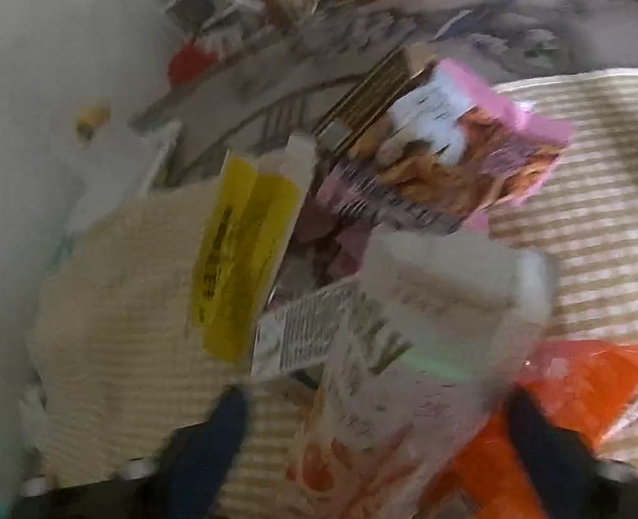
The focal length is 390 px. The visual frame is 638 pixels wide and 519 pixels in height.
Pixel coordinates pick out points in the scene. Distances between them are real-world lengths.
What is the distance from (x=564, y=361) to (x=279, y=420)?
15.8 centimetres

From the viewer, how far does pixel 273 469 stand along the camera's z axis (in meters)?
0.199

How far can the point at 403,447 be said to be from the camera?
0.359 ft

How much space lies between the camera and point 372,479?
11.5 centimetres

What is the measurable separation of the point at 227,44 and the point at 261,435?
3.157 feet

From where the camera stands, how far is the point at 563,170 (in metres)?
0.196

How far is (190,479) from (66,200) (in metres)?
0.627

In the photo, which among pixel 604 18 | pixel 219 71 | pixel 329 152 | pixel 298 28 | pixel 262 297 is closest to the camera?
pixel 329 152

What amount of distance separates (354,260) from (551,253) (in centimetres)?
10.8

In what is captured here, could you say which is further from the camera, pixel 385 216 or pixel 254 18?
pixel 254 18

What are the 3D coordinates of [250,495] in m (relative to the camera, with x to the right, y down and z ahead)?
(-0.045, 0.136, 0.198)

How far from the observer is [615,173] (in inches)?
6.99

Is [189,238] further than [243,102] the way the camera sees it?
No

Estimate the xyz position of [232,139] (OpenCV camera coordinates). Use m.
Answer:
(-0.097, -0.131, 0.409)

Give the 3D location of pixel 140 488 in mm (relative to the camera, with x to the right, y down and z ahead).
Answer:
(-39, 45, 65)

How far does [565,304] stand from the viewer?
0.534 ft

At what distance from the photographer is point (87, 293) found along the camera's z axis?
357mm

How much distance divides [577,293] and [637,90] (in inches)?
6.90

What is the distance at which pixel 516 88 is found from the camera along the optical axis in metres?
0.245

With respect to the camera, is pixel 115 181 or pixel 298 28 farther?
pixel 298 28

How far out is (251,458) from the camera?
8.23 inches

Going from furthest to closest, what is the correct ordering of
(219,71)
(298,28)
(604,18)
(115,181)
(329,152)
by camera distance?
(219,71)
(298,28)
(115,181)
(604,18)
(329,152)

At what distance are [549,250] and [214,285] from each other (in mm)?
184
